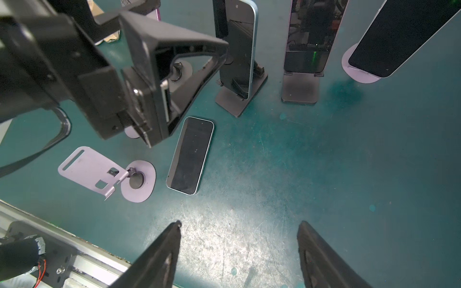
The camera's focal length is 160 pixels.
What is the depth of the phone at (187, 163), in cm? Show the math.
Actual size ≈ 14.7 cm
Edge pixels: (180, 191), (200, 119)
Size in the image = √((200 − 180)² + (191 − 119)²) = 75 px
Depth = focal length × actual size ÷ size in the image = 160 × 14.7 ÷ 75 = 31.4 cm
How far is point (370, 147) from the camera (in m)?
0.290
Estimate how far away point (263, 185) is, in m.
0.307
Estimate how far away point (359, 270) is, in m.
0.255
